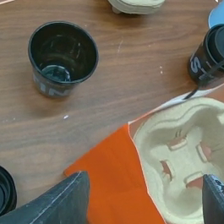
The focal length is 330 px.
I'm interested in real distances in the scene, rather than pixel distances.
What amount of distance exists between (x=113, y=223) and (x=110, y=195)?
4.1 centimetres

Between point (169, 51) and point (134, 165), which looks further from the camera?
point (169, 51)

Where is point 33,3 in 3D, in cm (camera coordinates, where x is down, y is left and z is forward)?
(-17.5, 12.5, 56.7)

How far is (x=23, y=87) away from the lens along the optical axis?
0.518 meters

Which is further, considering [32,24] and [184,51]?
[184,51]

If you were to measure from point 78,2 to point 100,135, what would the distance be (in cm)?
23.9

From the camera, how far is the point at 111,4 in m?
0.564

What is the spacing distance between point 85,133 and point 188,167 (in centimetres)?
24.4

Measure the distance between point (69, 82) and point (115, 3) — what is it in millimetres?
197

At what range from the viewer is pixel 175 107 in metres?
0.287

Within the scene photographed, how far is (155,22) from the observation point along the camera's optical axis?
0.629 meters

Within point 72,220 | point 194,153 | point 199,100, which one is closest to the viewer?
point 72,220

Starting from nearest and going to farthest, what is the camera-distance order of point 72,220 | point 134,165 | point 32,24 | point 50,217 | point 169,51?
point 50,217 < point 72,220 < point 134,165 < point 32,24 < point 169,51

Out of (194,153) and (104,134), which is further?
(104,134)

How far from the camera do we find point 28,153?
0.490 metres

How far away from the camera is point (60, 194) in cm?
11.5

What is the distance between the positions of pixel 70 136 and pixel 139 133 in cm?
25.6

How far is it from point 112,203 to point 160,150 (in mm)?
84

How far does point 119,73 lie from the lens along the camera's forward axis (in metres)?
0.573

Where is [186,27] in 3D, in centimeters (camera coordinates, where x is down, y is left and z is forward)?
(-16.8, -14.8, 64.9)

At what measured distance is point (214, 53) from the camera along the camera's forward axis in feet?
1.717

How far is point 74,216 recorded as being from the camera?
0.415 ft

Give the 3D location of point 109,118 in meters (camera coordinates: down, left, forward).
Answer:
(0.011, 0.003, 0.542)
